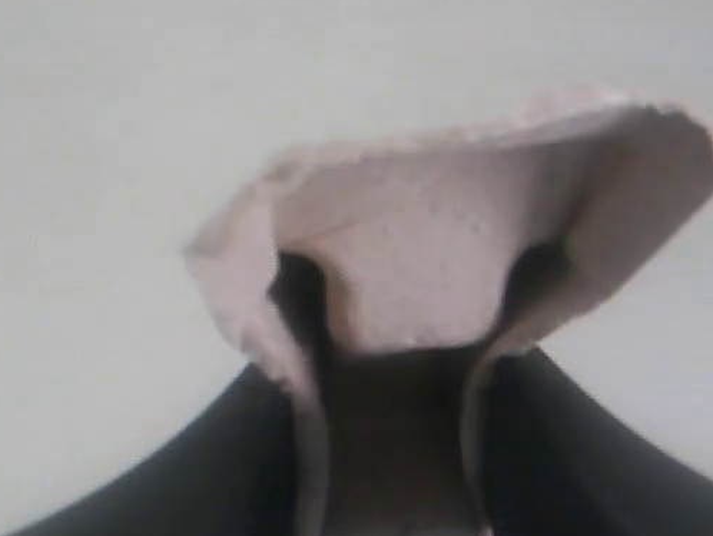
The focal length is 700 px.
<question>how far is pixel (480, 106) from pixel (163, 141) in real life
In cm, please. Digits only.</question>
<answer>15.7</answer>
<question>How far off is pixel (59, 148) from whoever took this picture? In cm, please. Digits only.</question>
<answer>35.8</answer>
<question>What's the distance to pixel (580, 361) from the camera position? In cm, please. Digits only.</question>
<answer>33.5</answer>
